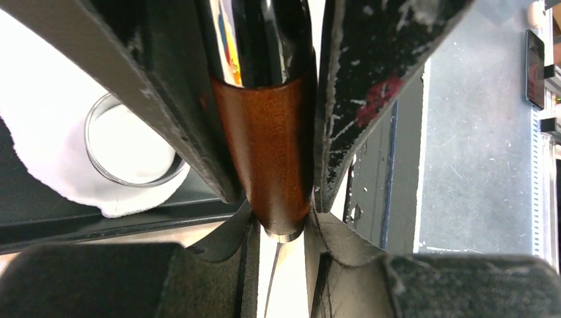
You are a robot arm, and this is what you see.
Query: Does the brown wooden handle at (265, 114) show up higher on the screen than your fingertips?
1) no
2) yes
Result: 2
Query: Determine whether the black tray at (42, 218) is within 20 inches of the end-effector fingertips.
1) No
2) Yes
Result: 2
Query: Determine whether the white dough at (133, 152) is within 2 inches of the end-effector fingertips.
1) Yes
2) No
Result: 2
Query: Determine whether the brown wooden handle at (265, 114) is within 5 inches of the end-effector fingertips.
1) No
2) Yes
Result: 2
